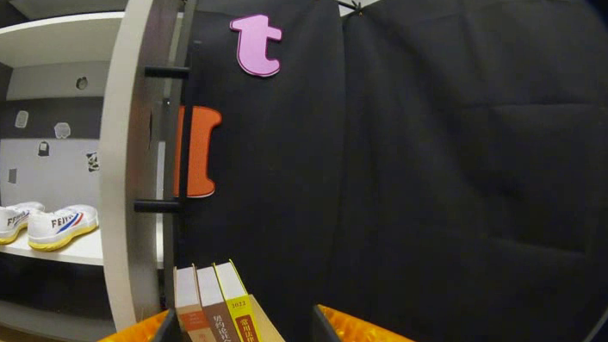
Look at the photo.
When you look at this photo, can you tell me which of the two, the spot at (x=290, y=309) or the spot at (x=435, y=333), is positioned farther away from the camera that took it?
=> The spot at (x=290, y=309) is further away.
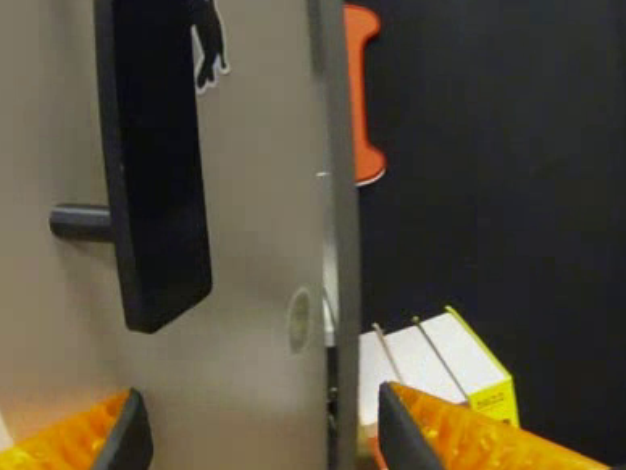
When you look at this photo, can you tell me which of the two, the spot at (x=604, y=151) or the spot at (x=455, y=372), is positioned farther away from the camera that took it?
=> The spot at (x=604, y=151) is further away.
